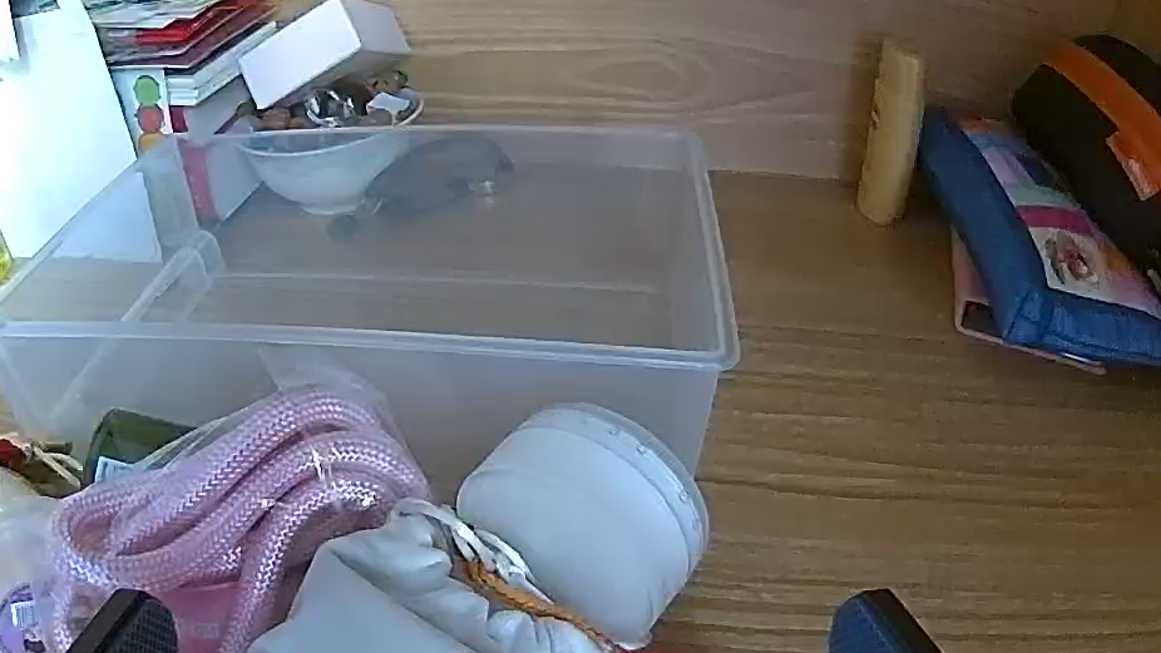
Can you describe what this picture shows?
A wooden surface holds a large see-through bin with a coiled pink rope, a white round container and a pale drawstring bag in front, a bowl of small items behind it, and a yellow tube and fabric pouches to the right.
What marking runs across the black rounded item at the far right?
An orange stripe
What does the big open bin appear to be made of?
Clear plastic
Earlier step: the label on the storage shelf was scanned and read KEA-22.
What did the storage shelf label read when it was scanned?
The shelf label read KEA-22.
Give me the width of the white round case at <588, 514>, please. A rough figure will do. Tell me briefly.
Edge to edge, the white round case at <588, 514> spans 6 cm.
